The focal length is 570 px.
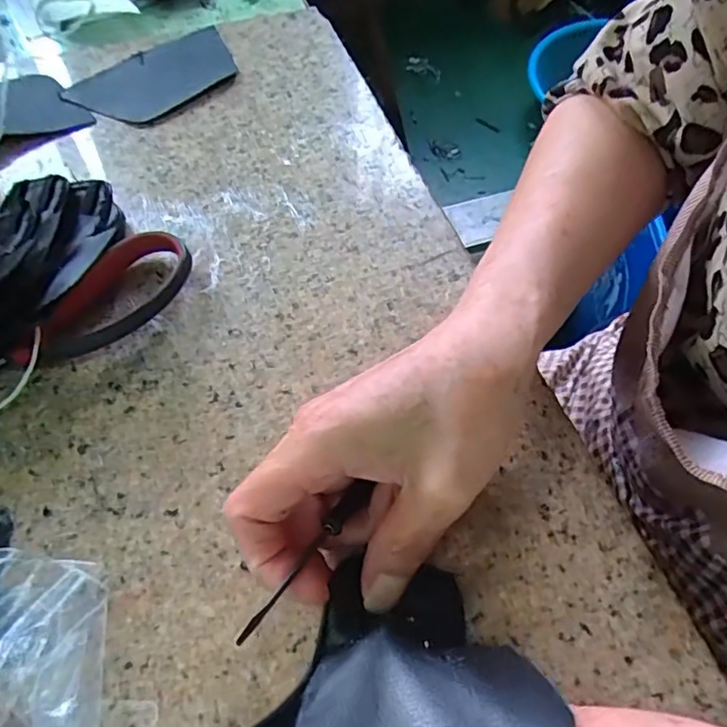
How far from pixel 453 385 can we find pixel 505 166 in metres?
1.462

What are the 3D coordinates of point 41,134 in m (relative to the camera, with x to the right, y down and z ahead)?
(-0.195, -0.139, 0.347)

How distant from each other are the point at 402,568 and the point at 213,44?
37.3 cm

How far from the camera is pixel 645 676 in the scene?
0.202 meters

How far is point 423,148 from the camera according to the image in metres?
1.505

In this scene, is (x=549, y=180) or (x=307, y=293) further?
(x=307, y=293)

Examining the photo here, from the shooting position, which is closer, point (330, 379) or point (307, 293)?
point (330, 379)

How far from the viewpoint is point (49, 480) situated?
23.7 centimetres

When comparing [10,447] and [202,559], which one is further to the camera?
[10,447]

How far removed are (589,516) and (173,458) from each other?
0.174 meters

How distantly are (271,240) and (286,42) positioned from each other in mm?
185

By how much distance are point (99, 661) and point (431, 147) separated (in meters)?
1.494

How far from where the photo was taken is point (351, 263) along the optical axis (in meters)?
0.301

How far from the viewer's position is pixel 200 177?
13.05 inches

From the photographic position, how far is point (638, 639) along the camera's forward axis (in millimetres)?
208

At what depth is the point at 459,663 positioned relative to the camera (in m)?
0.171

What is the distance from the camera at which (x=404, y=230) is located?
0.314 metres

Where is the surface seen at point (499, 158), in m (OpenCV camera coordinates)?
(0.361, -0.546, 1.522)

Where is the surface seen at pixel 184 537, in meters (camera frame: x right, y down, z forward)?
(-0.071, 0.069, 0.226)

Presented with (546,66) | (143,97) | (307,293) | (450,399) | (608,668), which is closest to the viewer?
(450,399)

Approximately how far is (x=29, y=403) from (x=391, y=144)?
24.4 centimetres

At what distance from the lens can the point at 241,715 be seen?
19.5 cm

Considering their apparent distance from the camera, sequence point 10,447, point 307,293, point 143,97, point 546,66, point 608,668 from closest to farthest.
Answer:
point 608,668
point 10,447
point 307,293
point 143,97
point 546,66
